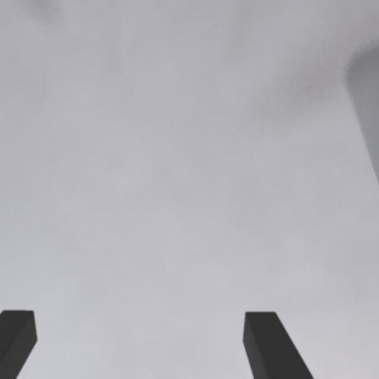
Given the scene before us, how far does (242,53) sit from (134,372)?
238mm

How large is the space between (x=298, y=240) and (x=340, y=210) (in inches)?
1.54

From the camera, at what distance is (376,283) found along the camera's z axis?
9.37 inches

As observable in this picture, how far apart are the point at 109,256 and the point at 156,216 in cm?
4.3

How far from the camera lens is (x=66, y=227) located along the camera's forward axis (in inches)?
8.22

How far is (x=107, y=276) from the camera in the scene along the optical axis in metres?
0.213

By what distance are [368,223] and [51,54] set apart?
0.843 ft

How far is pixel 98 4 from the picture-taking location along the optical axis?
21.1cm

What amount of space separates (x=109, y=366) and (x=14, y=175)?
0.146 m

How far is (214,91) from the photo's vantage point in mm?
222

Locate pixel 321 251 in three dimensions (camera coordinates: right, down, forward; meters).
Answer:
(0.097, 0.045, 0.232)

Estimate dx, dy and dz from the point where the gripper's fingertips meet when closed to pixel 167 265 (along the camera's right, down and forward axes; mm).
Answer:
(0, 11, 122)

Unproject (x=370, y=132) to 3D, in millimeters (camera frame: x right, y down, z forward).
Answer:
(134, -42, 237)

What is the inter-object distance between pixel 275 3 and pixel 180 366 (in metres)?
0.268

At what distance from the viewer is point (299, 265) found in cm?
23.0

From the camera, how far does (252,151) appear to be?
0.740 ft

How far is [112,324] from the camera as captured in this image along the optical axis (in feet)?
0.699

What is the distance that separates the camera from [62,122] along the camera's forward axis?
0.208m

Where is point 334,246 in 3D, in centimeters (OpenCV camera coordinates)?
(10.6, 4.2, 23.4)

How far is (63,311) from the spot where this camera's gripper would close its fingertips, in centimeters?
14.0
